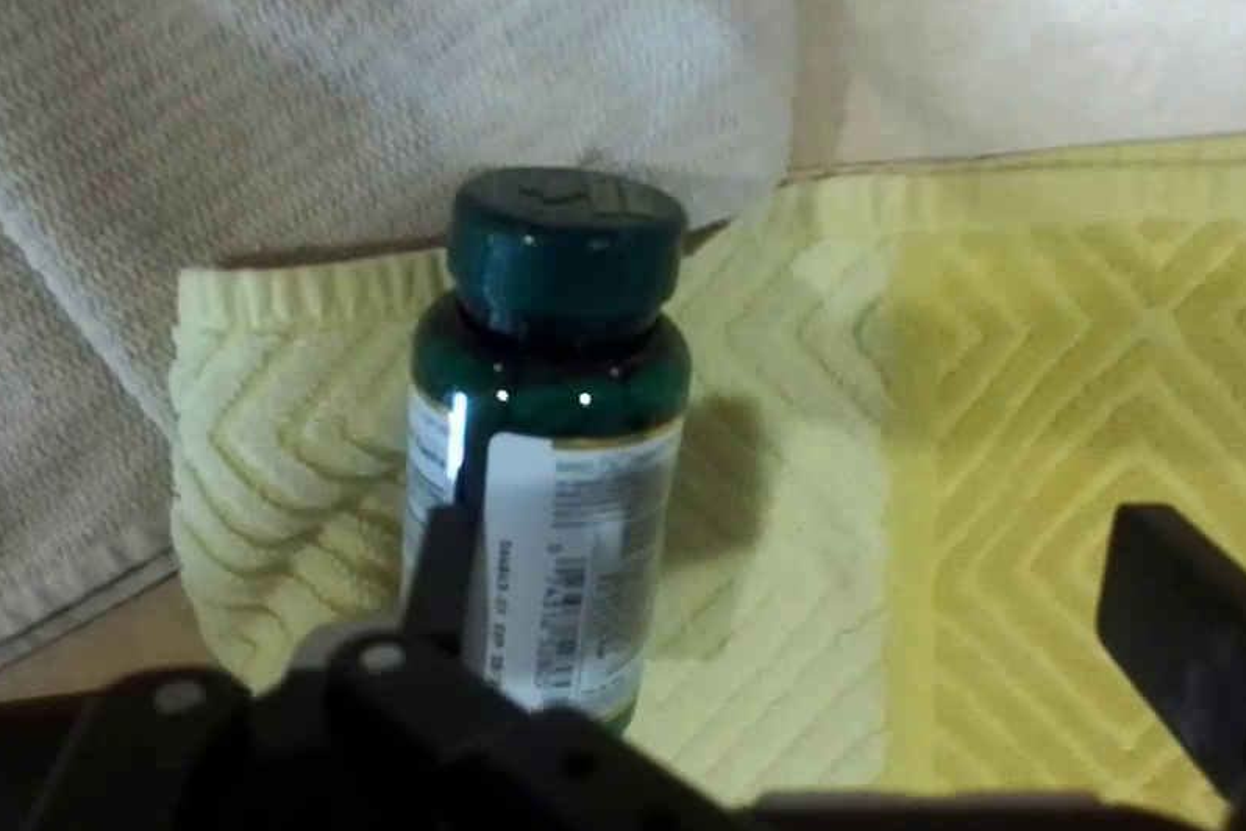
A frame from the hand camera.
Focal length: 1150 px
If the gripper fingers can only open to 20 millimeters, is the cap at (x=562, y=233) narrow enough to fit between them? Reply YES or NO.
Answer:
NO
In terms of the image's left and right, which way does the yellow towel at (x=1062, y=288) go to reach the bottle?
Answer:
left
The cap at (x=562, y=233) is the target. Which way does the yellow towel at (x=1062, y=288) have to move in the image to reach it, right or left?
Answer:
left
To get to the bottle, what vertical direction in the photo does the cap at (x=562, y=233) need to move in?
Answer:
down
